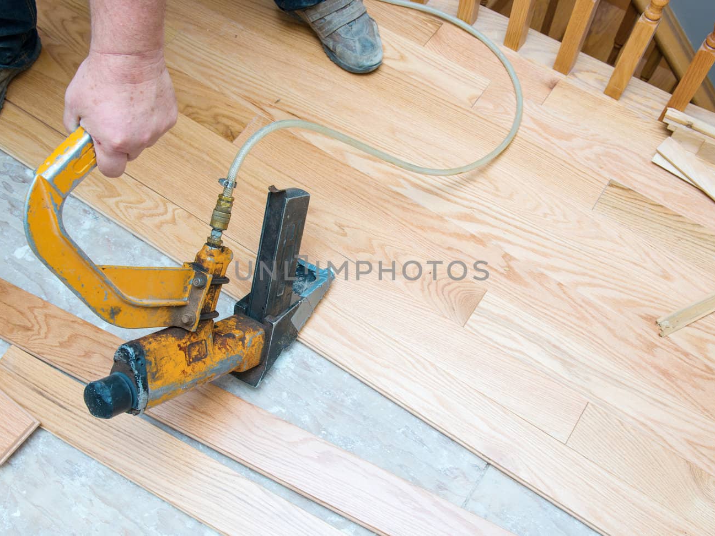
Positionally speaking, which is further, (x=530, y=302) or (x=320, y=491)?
(x=530, y=302)

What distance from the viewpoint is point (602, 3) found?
2303 mm

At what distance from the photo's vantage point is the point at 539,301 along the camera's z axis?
1498mm

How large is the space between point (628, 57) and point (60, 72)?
1527 millimetres

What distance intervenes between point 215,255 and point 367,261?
19.3 inches

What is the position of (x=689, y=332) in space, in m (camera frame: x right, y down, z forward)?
(0.78, 0.15, 1.48)

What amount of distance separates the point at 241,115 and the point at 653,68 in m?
1.63

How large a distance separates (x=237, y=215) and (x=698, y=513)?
1.20 m

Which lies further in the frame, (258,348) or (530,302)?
(530,302)

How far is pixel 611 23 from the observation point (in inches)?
91.8

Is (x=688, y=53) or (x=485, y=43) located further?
(x=688, y=53)

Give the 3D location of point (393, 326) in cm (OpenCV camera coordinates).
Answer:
(8, 13, 144)

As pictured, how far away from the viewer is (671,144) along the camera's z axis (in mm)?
1696

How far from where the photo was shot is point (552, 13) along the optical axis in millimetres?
2438

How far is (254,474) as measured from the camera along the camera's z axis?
129 cm

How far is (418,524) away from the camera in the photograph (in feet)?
4.08

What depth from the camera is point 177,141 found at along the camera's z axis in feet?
5.34

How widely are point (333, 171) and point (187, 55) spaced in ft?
1.83

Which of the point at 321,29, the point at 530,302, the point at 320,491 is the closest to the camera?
the point at 320,491

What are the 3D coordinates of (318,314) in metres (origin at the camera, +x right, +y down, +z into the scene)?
(-0.09, 0.11, 1.45)

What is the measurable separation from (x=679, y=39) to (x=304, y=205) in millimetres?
1773

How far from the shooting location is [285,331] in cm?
134

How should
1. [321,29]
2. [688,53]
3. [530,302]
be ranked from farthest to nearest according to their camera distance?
[688,53] > [321,29] > [530,302]
